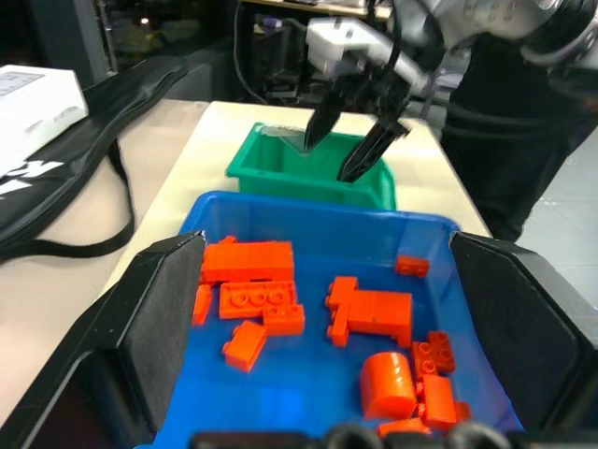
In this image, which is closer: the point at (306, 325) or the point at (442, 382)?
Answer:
point at (442, 382)
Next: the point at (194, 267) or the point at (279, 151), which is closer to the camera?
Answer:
point at (194, 267)
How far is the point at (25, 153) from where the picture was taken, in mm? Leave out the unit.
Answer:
394
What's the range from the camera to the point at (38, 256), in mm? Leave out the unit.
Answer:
326
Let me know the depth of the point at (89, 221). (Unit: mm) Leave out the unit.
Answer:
373
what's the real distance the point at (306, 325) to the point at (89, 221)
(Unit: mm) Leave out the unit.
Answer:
249
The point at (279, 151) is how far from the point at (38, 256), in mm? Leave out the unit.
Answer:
262
